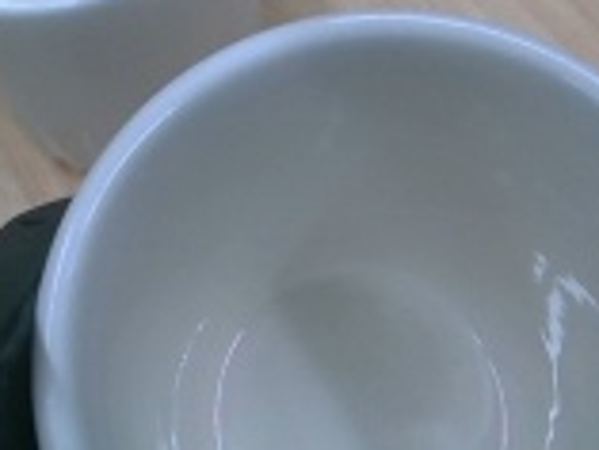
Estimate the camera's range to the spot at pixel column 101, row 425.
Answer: 79 millimetres
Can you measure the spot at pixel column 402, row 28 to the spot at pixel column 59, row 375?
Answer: 48 millimetres
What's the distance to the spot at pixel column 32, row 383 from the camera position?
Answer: 76 millimetres
